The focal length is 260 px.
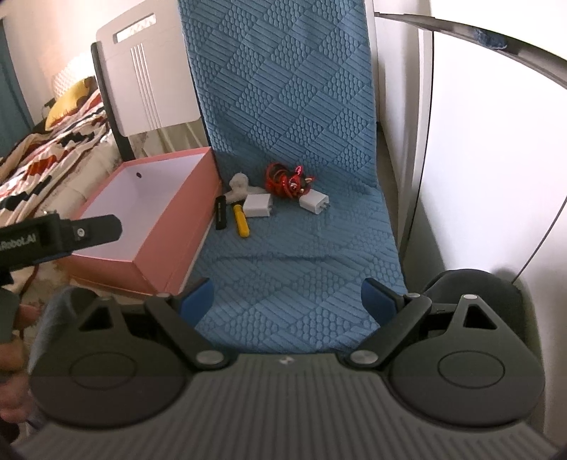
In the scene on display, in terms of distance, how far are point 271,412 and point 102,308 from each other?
0.218ft

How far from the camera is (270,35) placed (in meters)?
0.398

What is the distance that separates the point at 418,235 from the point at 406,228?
7.5 centimetres

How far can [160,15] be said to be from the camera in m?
0.403

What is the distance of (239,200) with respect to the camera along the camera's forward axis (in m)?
0.577

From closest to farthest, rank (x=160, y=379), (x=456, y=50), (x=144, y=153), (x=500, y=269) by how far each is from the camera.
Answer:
(x=160, y=379) → (x=500, y=269) → (x=456, y=50) → (x=144, y=153)

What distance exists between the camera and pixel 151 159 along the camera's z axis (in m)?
0.605

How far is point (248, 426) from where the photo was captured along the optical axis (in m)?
0.035

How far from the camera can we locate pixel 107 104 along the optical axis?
22.07 inches

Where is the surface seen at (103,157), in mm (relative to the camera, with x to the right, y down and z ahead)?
(-538, -170, 623)

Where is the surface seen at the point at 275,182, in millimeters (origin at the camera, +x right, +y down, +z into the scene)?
(-21, -65, 529)

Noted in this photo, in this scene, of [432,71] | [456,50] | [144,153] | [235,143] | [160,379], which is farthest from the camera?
[144,153]

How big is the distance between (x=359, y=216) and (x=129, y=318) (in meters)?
0.462

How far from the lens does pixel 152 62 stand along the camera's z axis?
1.574 feet

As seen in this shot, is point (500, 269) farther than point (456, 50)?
No

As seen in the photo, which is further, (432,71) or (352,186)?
(352,186)

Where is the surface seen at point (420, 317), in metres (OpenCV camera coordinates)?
(0.041, 0.032, 0.068)

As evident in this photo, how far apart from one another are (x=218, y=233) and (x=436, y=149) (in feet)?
1.521

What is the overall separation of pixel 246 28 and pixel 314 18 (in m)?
0.127

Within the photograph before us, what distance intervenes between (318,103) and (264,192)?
226 mm

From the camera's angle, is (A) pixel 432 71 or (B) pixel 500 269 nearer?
(B) pixel 500 269

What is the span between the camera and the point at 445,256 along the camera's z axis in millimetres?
405

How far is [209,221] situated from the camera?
54.1 centimetres
